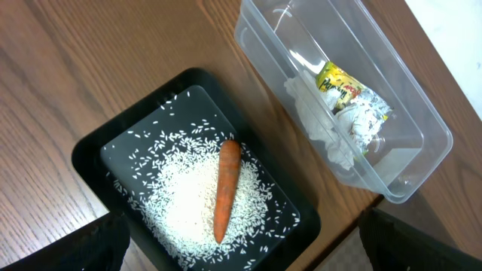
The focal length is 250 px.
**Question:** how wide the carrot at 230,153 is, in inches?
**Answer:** about 0.9 in

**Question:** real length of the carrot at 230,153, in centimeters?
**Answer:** about 12.6 cm

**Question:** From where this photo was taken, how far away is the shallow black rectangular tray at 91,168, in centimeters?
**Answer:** about 28.9 cm

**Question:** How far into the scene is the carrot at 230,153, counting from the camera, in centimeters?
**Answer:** about 31.1 cm

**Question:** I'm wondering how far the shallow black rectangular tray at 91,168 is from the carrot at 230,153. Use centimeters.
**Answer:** about 16.6 cm

